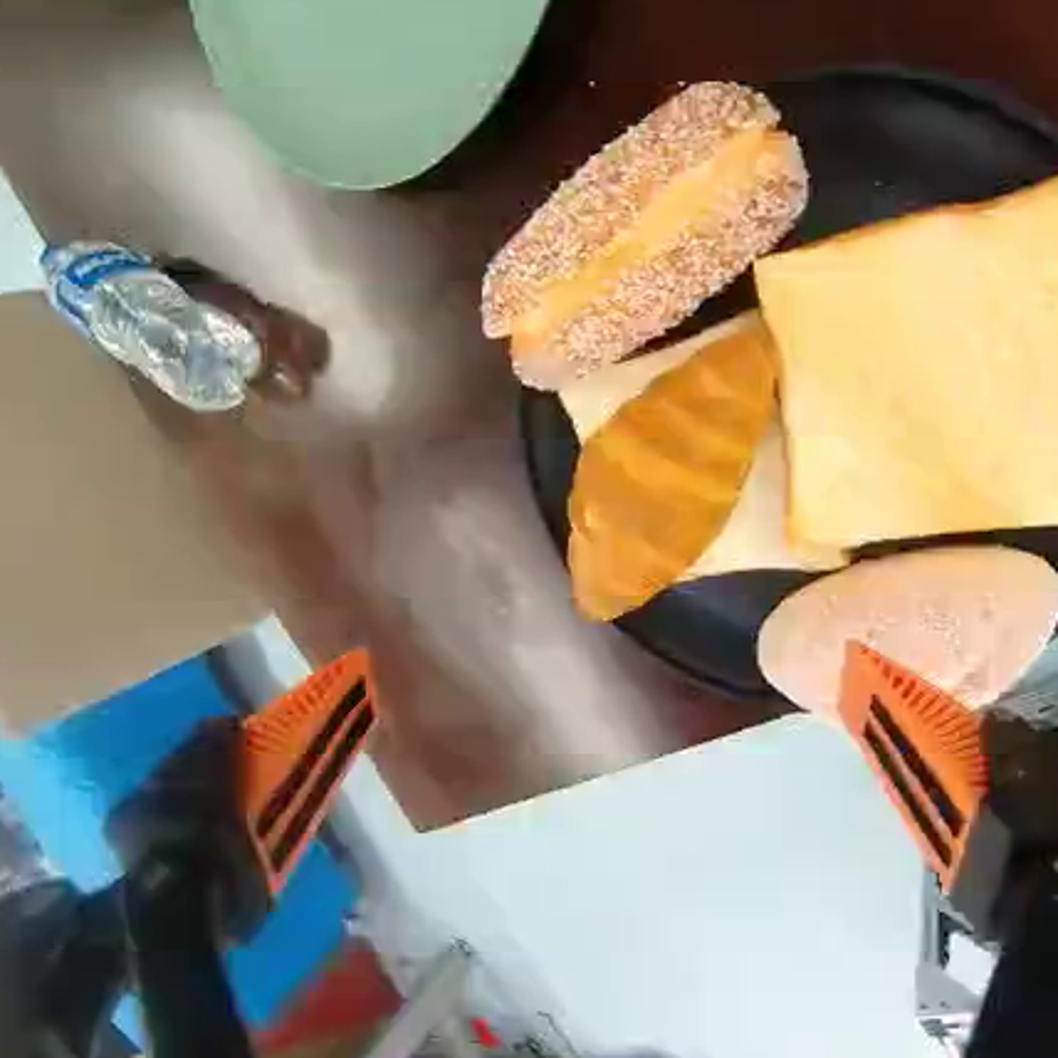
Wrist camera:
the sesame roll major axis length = 11.9 centimetres
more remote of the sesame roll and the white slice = The white slice
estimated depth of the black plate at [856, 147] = 20.8 centimetres
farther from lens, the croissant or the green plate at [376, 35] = The green plate
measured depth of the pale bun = 19.7 centimetres
